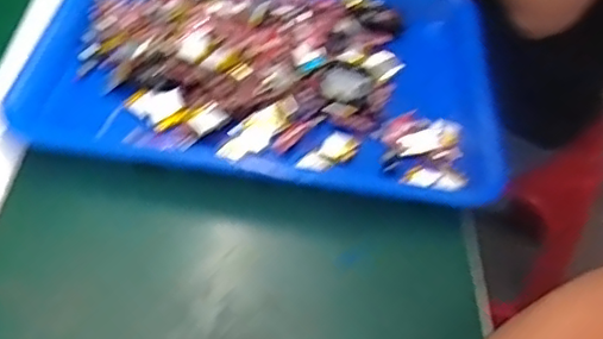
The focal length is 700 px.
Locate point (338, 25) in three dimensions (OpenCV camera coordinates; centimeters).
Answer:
(3.0, -12.1, 57.8)

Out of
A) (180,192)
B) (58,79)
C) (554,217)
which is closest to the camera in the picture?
(180,192)

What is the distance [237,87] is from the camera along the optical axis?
0.492 metres

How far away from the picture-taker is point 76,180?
0.435 m

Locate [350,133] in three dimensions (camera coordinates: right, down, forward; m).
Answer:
(0.034, -0.026, 0.494)

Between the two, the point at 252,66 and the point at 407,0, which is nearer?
the point at 252,66

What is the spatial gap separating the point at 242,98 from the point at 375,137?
9.8 centimetres

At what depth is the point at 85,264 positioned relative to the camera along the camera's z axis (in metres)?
0.406

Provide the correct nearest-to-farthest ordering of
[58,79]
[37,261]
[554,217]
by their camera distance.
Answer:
1. [37,261]
2. [58,79]
3. [554,217]

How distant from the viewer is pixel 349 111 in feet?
1.650

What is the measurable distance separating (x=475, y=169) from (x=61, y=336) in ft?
0.929

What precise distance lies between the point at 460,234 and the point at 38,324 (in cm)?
25.8

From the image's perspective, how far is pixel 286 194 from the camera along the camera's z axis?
45.4 cm

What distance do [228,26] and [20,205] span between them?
20.6 cm

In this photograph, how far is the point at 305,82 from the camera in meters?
0.514

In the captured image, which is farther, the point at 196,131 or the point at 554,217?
the point at 554,217

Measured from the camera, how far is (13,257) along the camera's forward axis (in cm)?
39.6

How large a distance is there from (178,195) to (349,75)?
16.3 centimetres

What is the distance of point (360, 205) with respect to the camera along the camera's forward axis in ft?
1.482

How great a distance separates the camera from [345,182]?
0.457m

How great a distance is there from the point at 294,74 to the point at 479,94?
0.462 ft

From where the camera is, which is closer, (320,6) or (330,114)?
(330,114)

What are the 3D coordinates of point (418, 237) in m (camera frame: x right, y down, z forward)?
(0.074, 0.043, 0.451)
